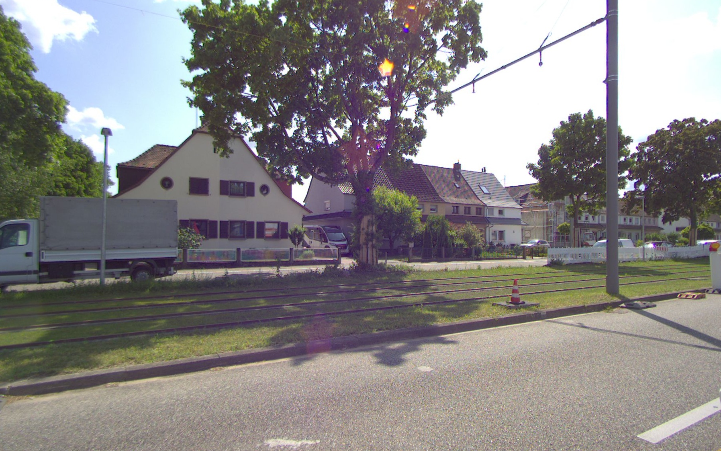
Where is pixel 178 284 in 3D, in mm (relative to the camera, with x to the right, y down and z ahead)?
(-5491, 1714, 11863)

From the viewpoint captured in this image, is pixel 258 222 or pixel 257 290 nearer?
pixel 257 290

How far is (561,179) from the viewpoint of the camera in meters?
25.1

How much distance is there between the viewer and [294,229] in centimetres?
2871

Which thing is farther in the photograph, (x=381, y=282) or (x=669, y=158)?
(x=669, y=158)

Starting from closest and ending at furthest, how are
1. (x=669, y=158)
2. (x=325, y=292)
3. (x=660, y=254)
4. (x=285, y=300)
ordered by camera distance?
(x=285, y=300) < (x=325, y=292) < (x=660, y=254) < (x=669, y=158)

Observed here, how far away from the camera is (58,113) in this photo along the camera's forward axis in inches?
477

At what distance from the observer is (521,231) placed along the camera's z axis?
5667cm

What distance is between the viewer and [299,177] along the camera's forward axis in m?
23.1

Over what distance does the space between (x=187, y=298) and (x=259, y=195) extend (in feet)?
66.3

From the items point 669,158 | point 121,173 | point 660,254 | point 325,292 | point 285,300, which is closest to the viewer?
point 285,300

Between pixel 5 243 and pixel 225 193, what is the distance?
55.5ft

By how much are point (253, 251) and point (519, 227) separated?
138 ft

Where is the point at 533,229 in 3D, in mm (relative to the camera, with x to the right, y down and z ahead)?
(23927, 498, 55035)

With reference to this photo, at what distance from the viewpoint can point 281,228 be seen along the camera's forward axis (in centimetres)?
2999

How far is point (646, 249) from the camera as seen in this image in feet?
99.2

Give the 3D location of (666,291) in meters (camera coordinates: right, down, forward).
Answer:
(8.69, 1.80, 11.30)

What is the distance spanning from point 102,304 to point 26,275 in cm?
456

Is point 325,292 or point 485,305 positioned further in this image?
point 325,292

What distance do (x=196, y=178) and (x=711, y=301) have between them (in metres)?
26.6

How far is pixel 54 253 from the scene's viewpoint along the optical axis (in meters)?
11.7

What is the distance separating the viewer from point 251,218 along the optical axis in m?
28.8

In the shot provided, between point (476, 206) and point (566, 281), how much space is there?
1369 inches
